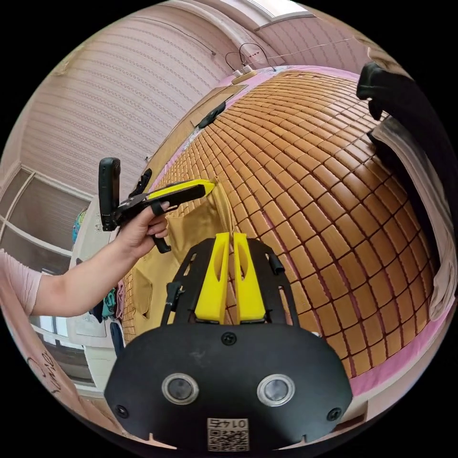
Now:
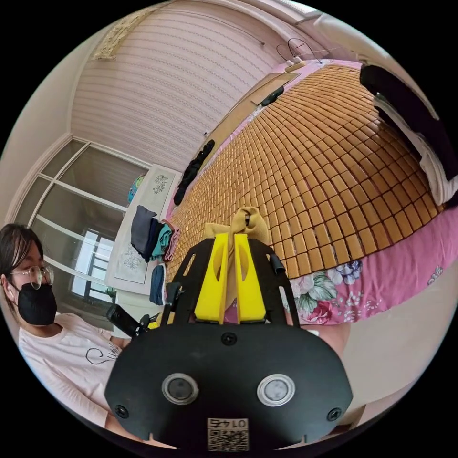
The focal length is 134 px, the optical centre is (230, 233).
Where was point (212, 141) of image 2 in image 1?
[149, 171]
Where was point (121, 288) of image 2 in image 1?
[86, 344]
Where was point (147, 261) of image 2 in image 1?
[100, 321]
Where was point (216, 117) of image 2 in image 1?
[157, 139]
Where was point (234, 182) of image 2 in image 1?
hidden
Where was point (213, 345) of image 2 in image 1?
on the gripper
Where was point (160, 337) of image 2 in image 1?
on the gripper
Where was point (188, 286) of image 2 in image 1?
on the gripper
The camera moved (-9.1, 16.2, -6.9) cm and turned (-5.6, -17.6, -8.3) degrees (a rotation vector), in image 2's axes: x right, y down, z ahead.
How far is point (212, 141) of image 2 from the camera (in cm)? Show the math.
Same point in image 1: (149, 171)
Lens distortion: too large to triangulate
Depth by eye ≈ 91.8 cm
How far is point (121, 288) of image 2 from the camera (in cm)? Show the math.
Same point in image 1: (86, 344)
Lens distortion: too large to triangulate
Depth by eye ≈ 90.0 cm
